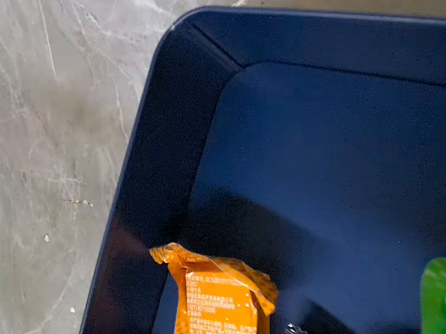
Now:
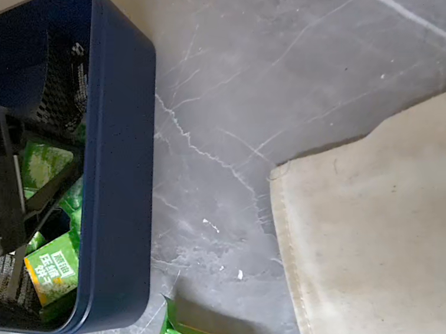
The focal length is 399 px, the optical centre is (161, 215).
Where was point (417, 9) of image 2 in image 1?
out of view
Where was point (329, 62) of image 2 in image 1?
out of view
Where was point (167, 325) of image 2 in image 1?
out of view
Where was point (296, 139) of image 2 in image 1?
out of view
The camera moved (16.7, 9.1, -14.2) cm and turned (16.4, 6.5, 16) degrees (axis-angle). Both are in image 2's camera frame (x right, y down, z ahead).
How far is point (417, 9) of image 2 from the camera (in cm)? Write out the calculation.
In image 1: out of view, so can't triangulate
Depth by eye ≈ 19.5 cm
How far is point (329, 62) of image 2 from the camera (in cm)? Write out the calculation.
In image 1: out of view, so can't triangulate
Depth by eye ≈ 21.1 cm
